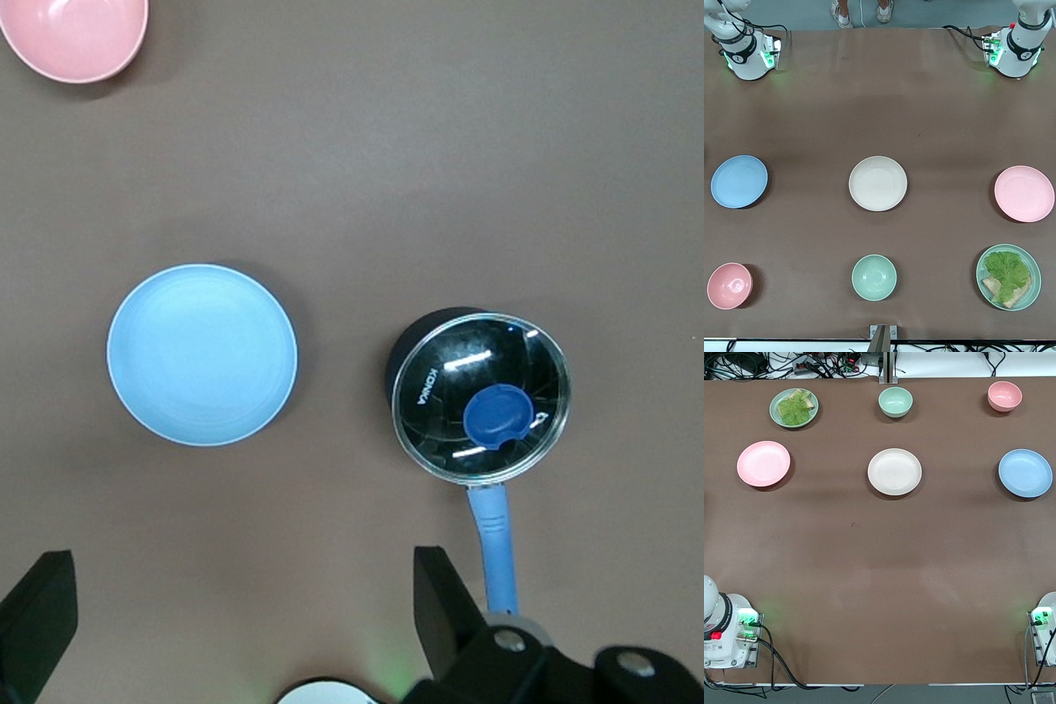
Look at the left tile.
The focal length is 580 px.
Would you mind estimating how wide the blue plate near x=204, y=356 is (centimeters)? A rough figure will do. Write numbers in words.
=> Twenty centimetres.
